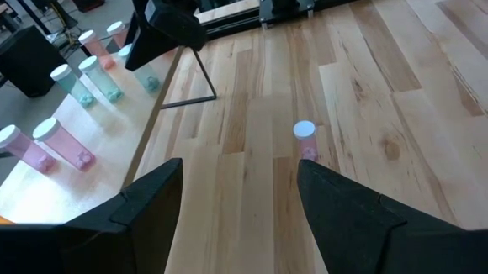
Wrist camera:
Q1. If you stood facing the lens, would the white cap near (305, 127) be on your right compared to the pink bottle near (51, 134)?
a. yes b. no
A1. b. no

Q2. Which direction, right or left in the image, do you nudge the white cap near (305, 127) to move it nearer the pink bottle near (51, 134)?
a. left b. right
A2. a. left

